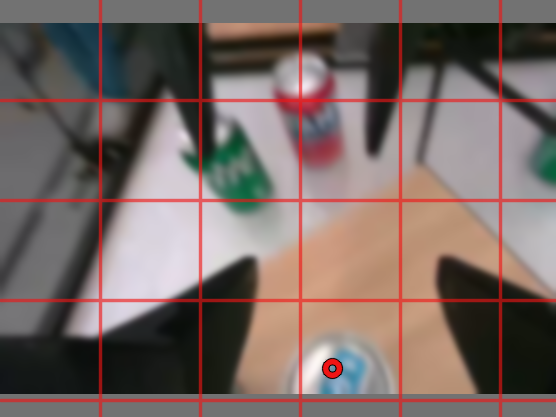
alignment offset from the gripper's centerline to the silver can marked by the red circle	1 mm to the left, then 71 mm down
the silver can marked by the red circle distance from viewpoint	161 mm
